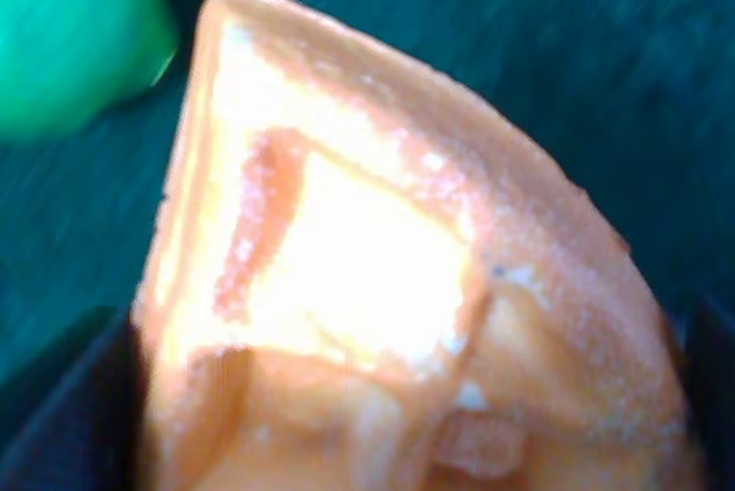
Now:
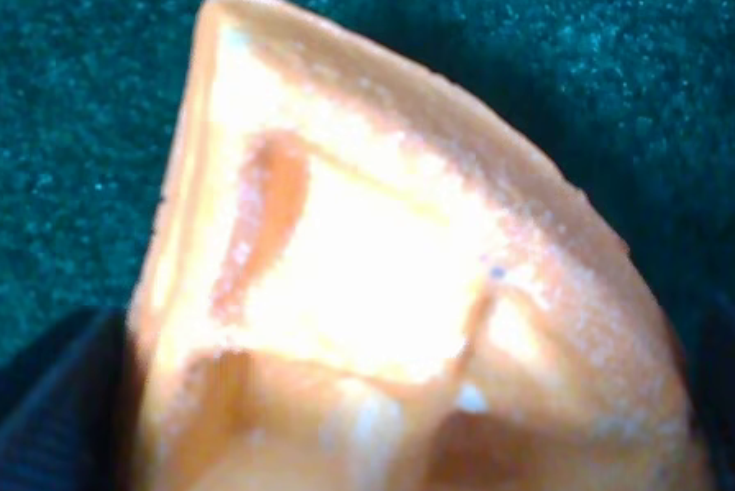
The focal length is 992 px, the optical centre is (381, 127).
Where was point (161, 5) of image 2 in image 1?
out of view
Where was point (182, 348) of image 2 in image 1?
moved
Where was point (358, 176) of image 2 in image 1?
moved
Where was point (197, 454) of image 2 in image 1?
moved
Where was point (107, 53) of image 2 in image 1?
out of view
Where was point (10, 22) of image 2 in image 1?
out of view
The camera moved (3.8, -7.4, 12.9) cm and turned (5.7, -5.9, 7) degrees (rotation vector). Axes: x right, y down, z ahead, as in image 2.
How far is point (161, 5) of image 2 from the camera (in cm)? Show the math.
Match in image 1: out of view, so can't triangulate
Depth by eye ≈ 15.0 cm
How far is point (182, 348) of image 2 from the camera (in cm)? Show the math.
Match in image 1: it moved, so can't triangulate
Depth by eye ≈ 9.3 cm
